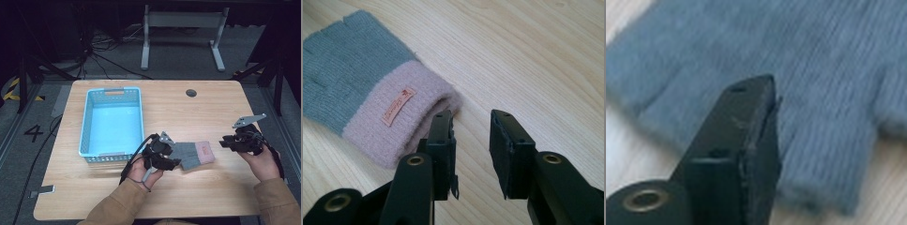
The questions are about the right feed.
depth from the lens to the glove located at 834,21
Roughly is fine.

18 centimeters

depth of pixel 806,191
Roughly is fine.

16 centimeters

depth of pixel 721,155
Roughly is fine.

8 centimeters

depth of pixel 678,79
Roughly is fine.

17 centimeters

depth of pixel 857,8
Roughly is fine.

18 centimeters

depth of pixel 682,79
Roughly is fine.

17 centimeters

